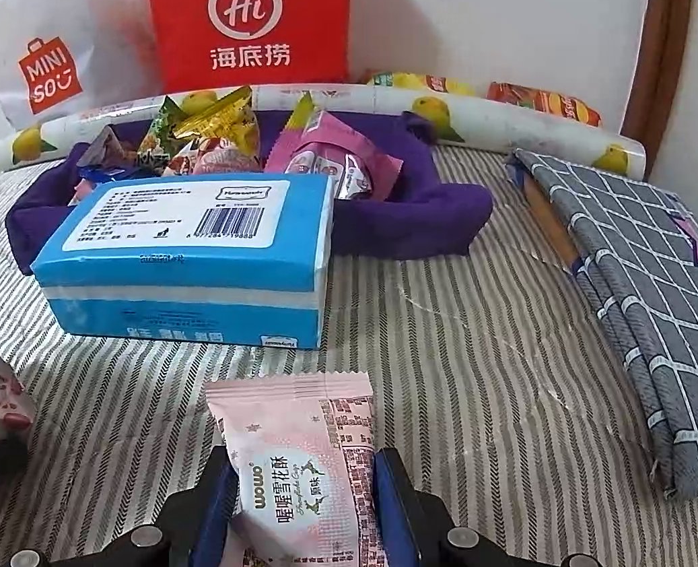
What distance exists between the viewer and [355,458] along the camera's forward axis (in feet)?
0.34

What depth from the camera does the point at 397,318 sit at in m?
0.23

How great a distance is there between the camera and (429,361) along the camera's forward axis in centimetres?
20.9

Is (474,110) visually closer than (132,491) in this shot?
No

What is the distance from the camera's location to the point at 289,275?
17.7cm

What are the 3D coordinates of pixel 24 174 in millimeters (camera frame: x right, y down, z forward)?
(-413, -165, 410)

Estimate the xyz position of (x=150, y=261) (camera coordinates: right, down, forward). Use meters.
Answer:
(-0.090, -0.012, 0.175)

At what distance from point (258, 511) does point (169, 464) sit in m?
0.09

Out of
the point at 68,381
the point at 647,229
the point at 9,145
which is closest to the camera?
the point at 68,381

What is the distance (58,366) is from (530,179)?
39.6 cm

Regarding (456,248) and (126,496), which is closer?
(126,496)

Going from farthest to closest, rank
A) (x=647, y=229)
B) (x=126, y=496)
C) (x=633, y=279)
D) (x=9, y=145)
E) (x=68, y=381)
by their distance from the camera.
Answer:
(x=9, y=145)
(x=647, y=229)
(x=633, y=279)
(x=68, y=381)
(x=126, y=496)

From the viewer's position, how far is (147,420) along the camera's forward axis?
6.62 inches

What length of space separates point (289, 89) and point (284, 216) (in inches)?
11.06

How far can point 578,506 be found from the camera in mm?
149

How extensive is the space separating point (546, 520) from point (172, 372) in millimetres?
191

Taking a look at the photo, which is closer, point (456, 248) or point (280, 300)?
point (280, 300)

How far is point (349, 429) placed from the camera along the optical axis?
109 mm

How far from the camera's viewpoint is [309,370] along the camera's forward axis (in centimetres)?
19.7

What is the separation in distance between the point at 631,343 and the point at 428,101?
0.32 m

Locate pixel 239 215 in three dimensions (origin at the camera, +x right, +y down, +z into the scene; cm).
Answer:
(-5.2, -3.4, 19.4)

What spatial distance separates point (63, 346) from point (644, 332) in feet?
1.09

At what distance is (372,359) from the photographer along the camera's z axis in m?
0.21
